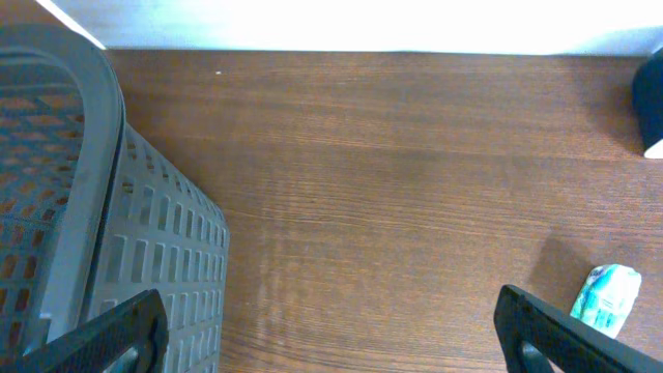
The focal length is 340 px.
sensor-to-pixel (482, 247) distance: 40 cm
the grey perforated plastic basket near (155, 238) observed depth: 24 cm
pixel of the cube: cube not found
